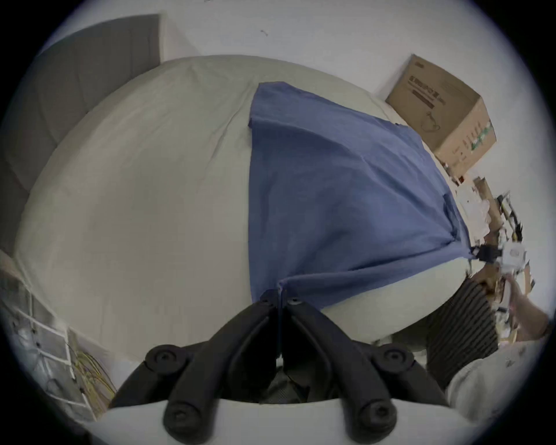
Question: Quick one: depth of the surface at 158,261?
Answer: 107 mm

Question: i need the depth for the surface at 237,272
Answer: 122 mm

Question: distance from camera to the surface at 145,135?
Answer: 161 mm

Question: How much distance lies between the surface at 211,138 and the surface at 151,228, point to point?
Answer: 129 mm

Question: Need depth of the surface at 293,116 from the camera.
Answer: 241 mm

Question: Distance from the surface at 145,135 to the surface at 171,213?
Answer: 152 mm

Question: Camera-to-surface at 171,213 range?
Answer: 127 mm

